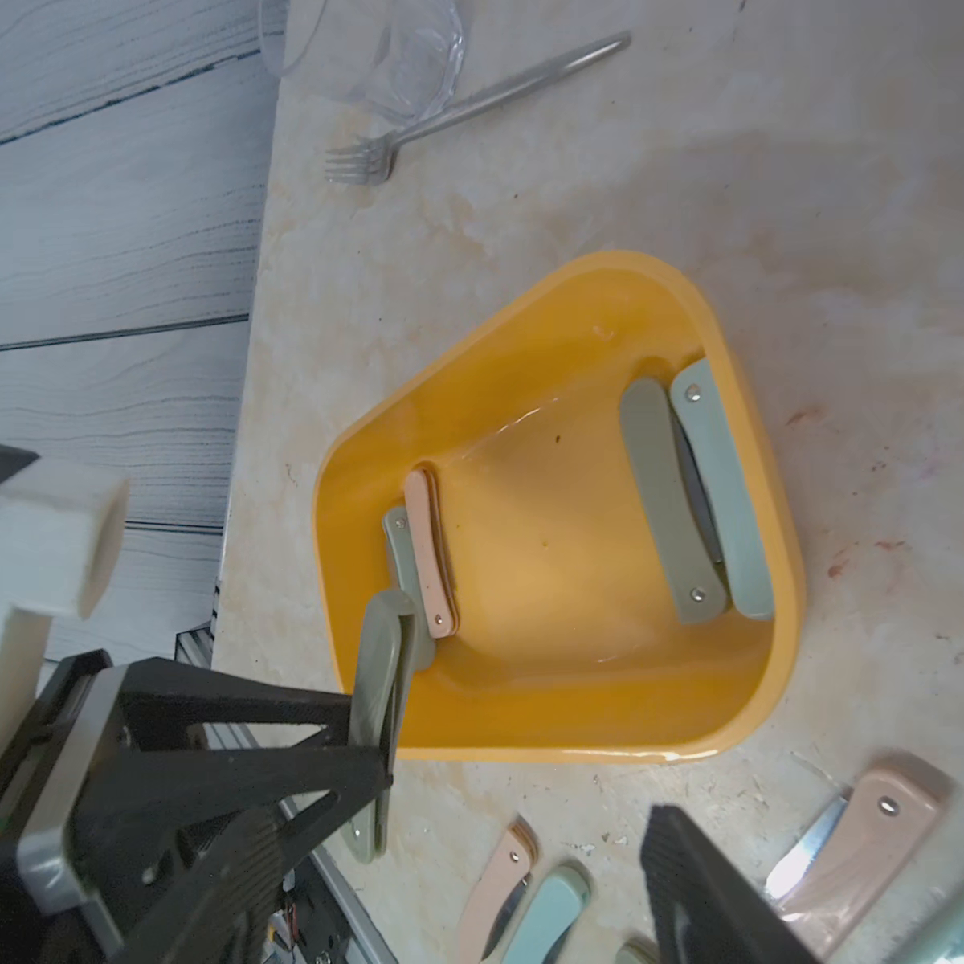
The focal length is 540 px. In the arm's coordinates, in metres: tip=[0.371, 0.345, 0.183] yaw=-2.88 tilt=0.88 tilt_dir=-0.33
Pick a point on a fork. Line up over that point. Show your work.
Fork: at (492, 100)
Spot straight below the gripper: (771, 644)
Error right in the image ≈ -0.139 m
Error up in the image ≈ 0.259 m
Image right, in the arm's axes = (cos(yaw), sin(yaw)) = (cos(-2.88), sin(-2.88)) = (-0.966, -0.259)
Image up, in the arm's axes = (-sin(yaw), cos(yaw)) = (0.259, -0.966)
Move = error right × image right + error up × image up = -0.139 × (-0.966, -0.259) + 0.259 × (0.259, -0.966) = (0.201, -0.214) m
Target = tip + move = (0.371, 0.345) + (0.201, -0.214) = (0.572, 0.131) m
Distance to move = √(0.201² + (-0.214)²) = 0.294 m
Lined up to begin with (within 0.02 m)? 0.294 ≥ 0.02, so no
